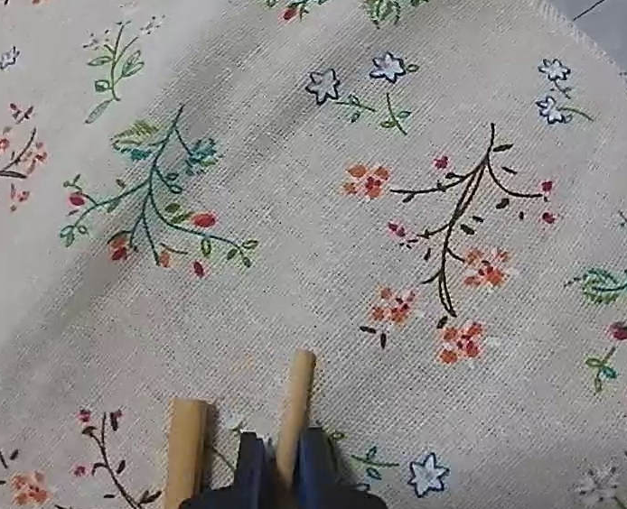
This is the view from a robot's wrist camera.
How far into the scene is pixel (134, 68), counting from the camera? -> 15.8 cm.
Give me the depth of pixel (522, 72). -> 14.1 cm.
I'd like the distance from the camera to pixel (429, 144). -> 13.9 cm.
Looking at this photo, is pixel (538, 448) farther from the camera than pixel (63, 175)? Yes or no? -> No.
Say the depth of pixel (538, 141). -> 13.4 cm.
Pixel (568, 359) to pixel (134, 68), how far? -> 14.5 cm.
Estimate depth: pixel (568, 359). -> 11.7 cm.
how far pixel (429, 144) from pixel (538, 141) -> 2.9 cm.
